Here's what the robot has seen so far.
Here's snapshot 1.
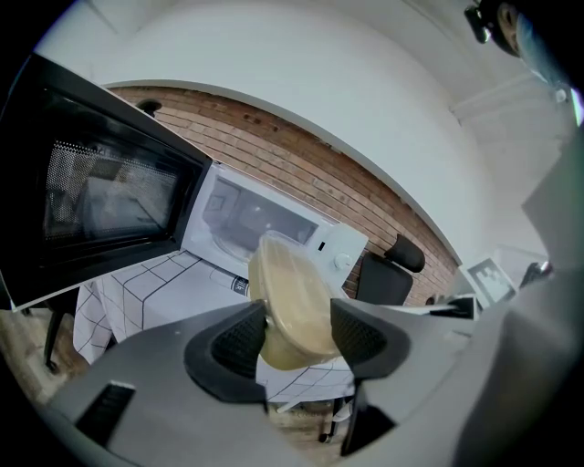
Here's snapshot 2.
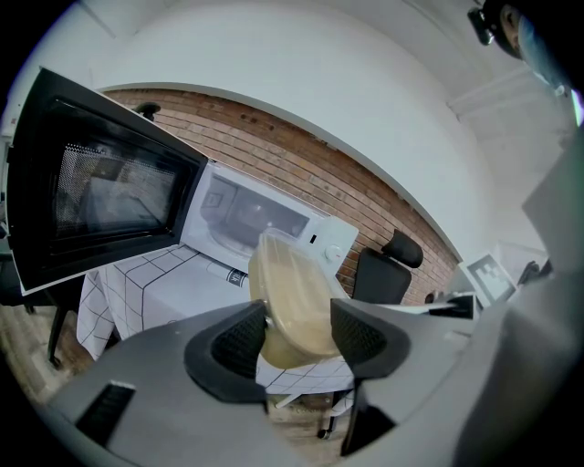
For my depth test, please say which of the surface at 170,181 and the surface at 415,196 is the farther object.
The surface at 415,196, I'd say.
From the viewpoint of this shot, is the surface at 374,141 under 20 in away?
No
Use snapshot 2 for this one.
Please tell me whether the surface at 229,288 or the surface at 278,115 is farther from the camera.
The farther one is the surface at 278,115.
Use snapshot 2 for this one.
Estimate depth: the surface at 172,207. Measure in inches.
Estimated at 9.9 in.
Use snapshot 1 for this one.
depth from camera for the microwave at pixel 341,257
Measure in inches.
Looks like 12.1 in.
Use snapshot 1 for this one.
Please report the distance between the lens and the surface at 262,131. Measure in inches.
Roughly 26.5 in from the viewpoint.
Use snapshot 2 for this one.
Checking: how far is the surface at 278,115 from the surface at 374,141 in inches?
I get 21.7 in.
